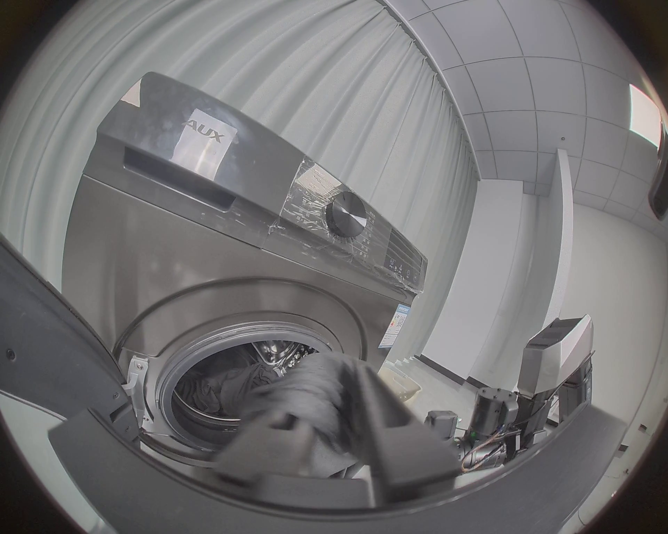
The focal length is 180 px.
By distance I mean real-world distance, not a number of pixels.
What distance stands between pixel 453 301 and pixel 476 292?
32.6 cm

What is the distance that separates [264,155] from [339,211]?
10.7 centimetres

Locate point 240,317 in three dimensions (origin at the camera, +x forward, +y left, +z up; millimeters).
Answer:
(205, 116, -64)

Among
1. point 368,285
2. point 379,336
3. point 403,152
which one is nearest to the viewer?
point 368,285

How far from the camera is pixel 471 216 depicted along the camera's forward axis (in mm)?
2253

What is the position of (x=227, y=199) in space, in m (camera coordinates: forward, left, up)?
(0.154, 0.103, 0.065)

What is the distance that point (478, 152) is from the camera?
6.182ft

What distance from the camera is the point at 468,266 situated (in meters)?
2.13

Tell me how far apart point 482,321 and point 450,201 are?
154.1 centimetres

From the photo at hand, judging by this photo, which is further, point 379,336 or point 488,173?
point 488,173

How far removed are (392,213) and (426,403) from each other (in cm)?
154.2

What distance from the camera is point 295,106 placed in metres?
0.63

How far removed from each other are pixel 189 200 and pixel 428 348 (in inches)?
109.06

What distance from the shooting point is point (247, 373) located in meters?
0.42

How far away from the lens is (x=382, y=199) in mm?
1044

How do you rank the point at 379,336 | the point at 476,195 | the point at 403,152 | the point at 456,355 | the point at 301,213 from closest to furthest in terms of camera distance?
the point at 301,213 < the point at 379,336 < the point at 403,152 < the point at 456,355 < the point at 476,195

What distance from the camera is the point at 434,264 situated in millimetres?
1691

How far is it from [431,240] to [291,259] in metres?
1.64

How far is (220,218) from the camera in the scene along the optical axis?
0.513ft

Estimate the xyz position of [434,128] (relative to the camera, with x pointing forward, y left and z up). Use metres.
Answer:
(1.257, -0.914, 1.252)

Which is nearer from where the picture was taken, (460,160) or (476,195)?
(460,160)

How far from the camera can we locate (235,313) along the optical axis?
20.0 centimetres

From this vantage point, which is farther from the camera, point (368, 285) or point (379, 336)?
point (379, 336)
